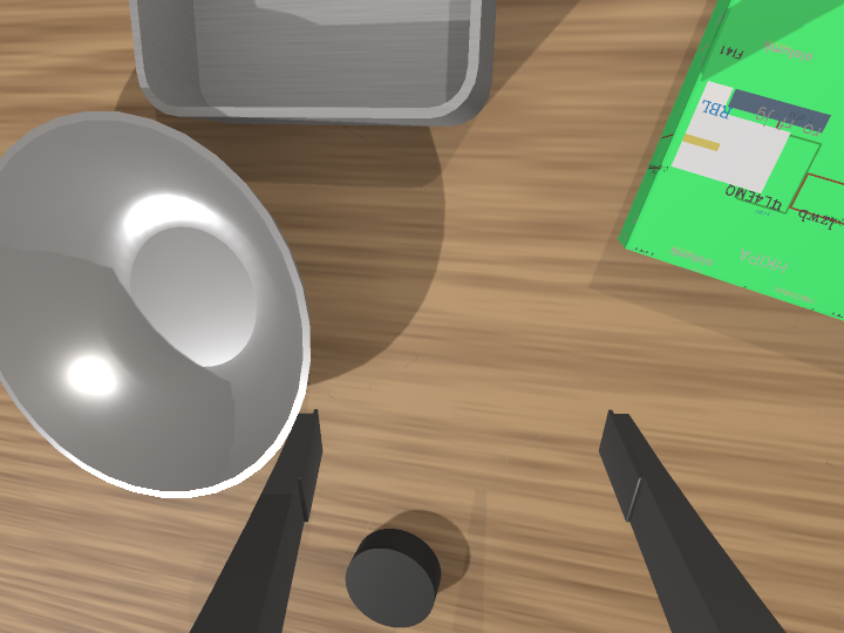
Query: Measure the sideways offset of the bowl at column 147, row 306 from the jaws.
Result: From here, 13.8 cm left.
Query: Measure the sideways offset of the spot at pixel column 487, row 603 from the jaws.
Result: From here, 2.3 cm right.
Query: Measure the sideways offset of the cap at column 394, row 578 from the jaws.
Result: From here, 2.1 cm left.
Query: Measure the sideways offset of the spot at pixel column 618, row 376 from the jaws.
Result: From here, 7.0 cm right.
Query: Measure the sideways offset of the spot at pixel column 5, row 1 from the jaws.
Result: From here, 19.1 cm left.
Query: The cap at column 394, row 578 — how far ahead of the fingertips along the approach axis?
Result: The cap at column 394, row 578: 6.3 cm.
